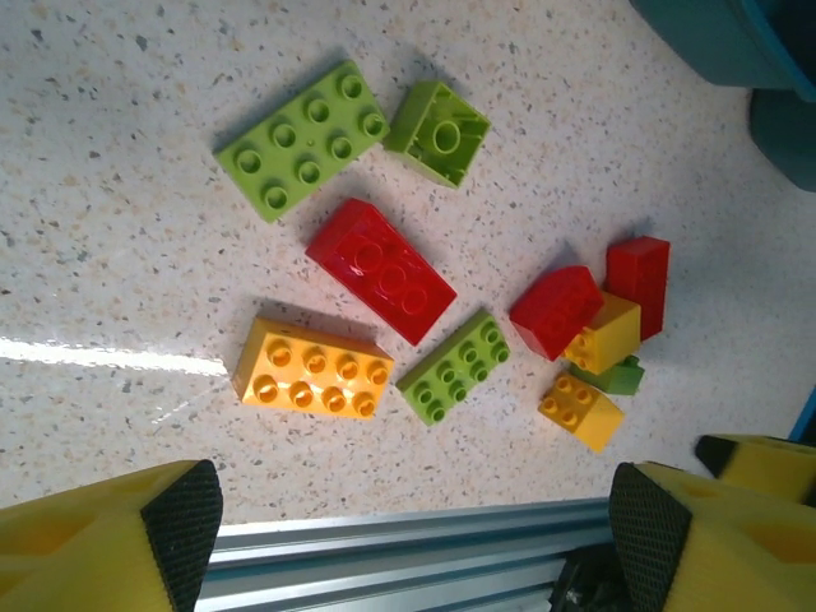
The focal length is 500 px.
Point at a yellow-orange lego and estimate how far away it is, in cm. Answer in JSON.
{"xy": [293, 369], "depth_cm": 20.5}
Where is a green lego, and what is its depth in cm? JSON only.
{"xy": [310, 139], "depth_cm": 18.8}
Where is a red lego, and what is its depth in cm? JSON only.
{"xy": [358, 247], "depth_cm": 19.9}
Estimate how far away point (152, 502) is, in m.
0.07
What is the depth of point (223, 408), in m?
0.22
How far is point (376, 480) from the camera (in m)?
0.28
